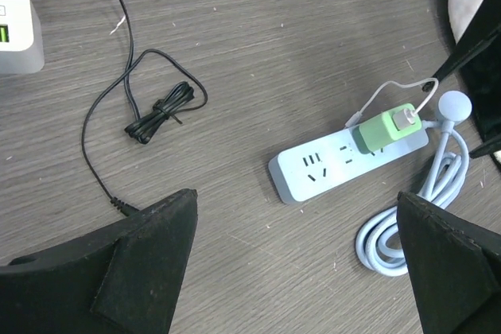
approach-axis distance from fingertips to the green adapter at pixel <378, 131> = 11.7 cm
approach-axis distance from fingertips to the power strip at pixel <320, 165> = 10.0 cm
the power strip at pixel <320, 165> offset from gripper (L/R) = Right 1.8 cm
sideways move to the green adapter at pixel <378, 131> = Right 6.6 cm
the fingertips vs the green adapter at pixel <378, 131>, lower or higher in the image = Lower
